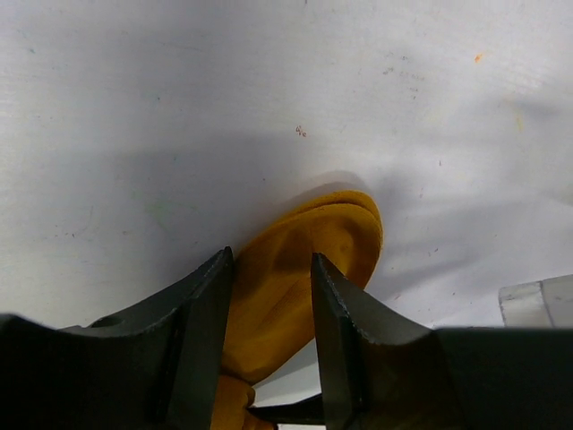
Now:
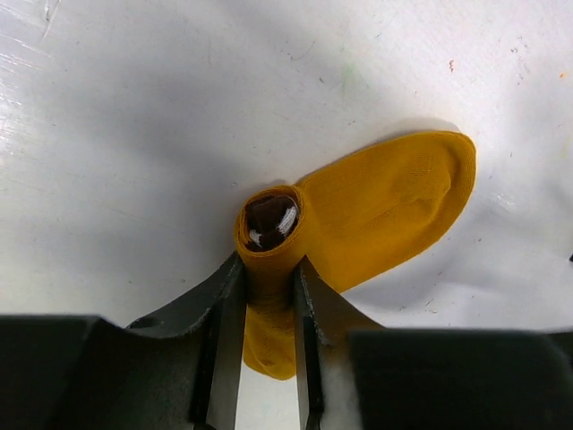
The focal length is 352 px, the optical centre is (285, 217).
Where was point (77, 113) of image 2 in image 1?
out of view
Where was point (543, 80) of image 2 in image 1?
[450, 76]
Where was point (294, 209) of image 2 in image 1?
hidden
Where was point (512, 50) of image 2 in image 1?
[385, 72]
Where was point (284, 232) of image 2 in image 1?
hidden
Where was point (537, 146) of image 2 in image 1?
[475, 137]
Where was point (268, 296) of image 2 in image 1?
moved
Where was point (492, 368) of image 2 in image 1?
on the gripper
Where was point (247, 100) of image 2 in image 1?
[47, 292]
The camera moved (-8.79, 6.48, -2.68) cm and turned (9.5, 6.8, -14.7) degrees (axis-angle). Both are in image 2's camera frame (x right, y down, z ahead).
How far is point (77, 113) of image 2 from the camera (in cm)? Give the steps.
Same point in image 1: out of view, so can't triangulate
Depth by eye: about 10.8 cm
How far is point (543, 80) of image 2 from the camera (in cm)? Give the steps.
Same point in image 1: (450, 76)
Lens distortion: small
With the camera's turn undone = (450, 76) rotated by (-9.5, -6.8, 14.7) degrees = (417, 181)
Disparity in x = 417 - 543 = -126 px
Pixels from centre = 417 - 285 = 132 px
Depth = (focal length * move right - pixels from centre * move ahead) / disparity = (352 * (-8.79) - 132 * (-2.68)) / (-126) = (-3094.08 - (-353.76)) / (-126) = -2740.32 / (-126) = 21.7 cm
